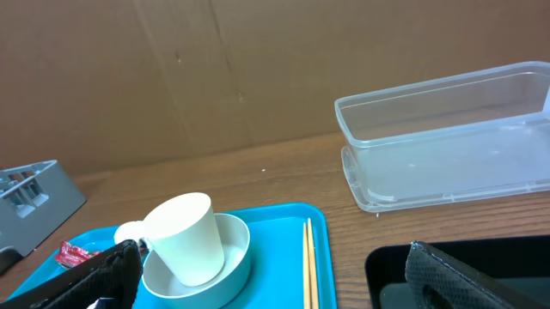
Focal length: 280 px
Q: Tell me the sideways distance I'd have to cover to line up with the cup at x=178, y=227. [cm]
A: left 9.7 centimeters
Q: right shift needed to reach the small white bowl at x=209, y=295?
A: no
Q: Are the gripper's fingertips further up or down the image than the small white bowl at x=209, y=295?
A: up
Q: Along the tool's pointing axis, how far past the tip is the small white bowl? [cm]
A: 11.5 centimeters
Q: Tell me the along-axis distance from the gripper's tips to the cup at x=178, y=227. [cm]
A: 15.5 centimeters
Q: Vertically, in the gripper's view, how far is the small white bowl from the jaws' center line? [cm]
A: down 16.6 centimeters
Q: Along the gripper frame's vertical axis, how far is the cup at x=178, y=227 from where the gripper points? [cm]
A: down 11.6 centimeters
